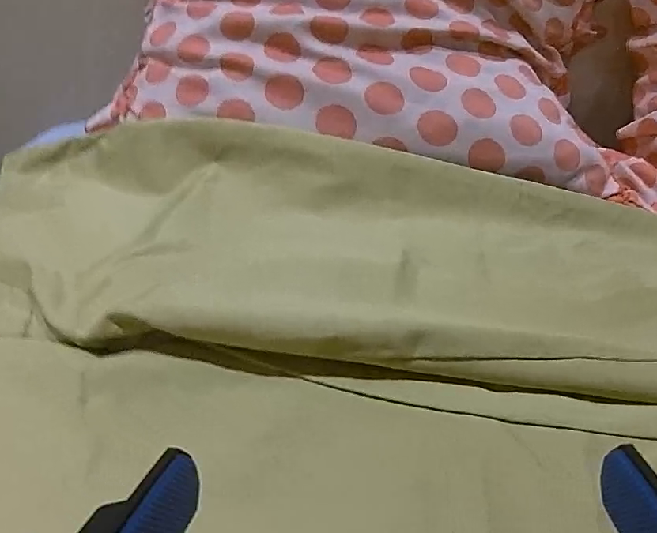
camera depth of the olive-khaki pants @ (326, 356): 19.2 cm
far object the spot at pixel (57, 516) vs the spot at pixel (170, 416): the spot at pixel (170, 416)
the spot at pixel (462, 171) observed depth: 33.0 cm
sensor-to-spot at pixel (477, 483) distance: 15.3 cm
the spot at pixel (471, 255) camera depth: 27.8 cm
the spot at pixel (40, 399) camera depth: 17.3 cm
